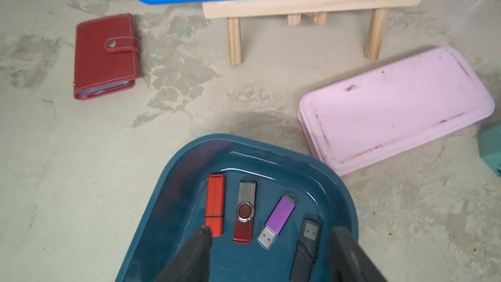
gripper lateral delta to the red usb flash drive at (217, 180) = left 0.058 m
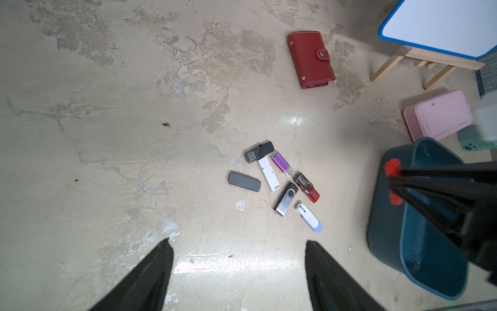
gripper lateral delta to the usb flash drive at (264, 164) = right 0.038 m
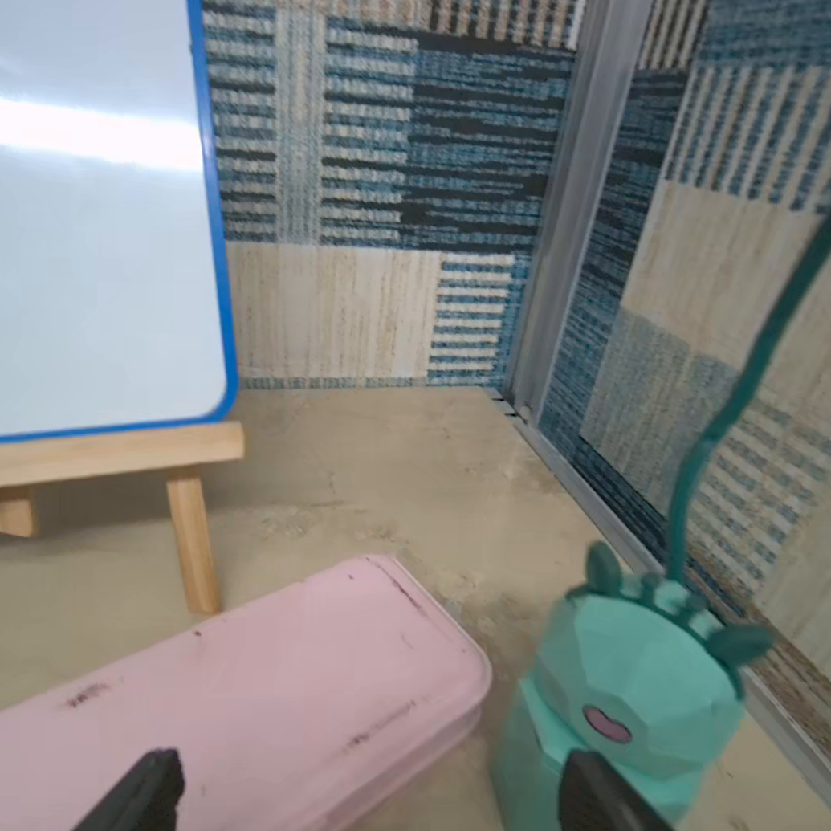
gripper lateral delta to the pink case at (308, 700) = left 0.025 m
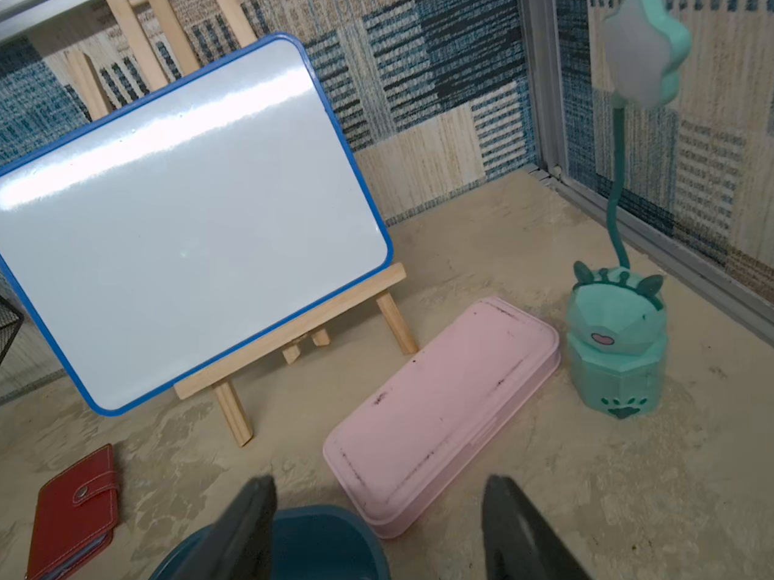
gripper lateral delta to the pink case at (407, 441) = right 0.020 m
